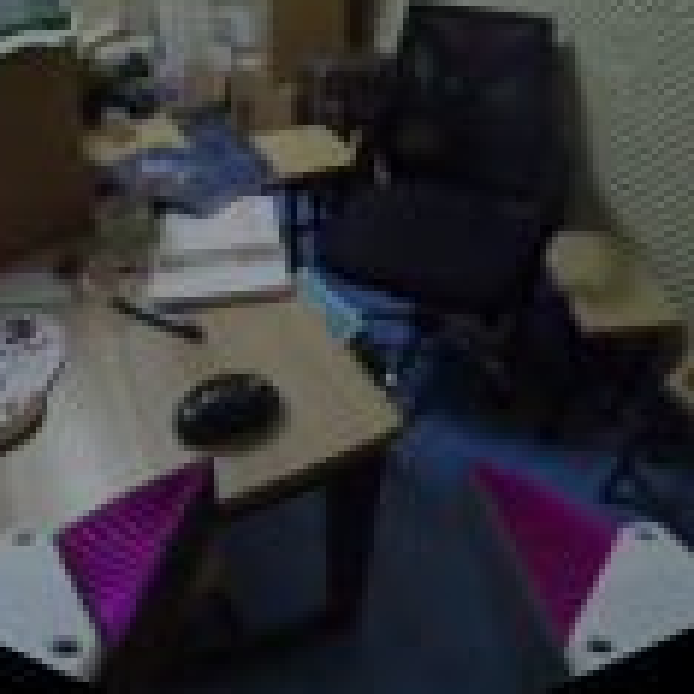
Question: Find a black office chair. Give the pixel, then the depth in m.
Answer: x=441, y=180, 1.46m

Question: Depth order question: does the spot at pixel x=139, y=32 come after the spot at pixel x=566, y=50 going away from the camera? Answer yes or no.
Answer: yes

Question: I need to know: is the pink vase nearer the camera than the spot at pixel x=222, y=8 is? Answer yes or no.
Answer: I don't see a pink vase.

Question: How far off is the spot at pixel x=501, y=358 from the black mouse at x=228, y=406, in m?
Answer: 1.19m

